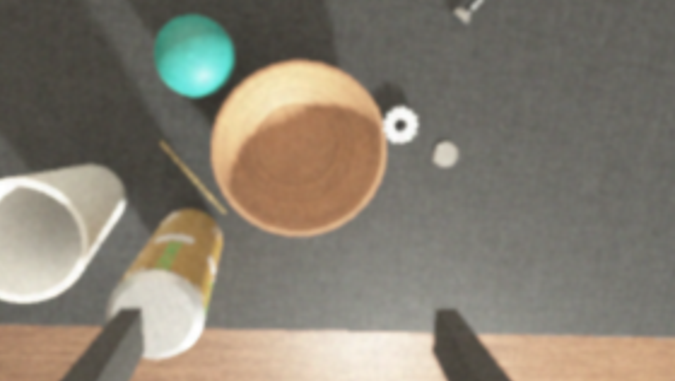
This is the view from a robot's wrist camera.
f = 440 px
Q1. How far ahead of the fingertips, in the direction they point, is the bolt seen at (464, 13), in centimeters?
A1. ~26.6cm

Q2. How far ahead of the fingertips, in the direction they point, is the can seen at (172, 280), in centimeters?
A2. ~12.3cm

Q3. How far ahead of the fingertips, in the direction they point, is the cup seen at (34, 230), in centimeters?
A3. ~20.0cm

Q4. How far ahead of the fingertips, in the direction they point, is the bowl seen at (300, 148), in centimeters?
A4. ~26.1cm

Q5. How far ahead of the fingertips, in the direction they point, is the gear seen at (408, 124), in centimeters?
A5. ~26.2cm

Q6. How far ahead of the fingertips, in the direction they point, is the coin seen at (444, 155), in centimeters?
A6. ~27.3cm

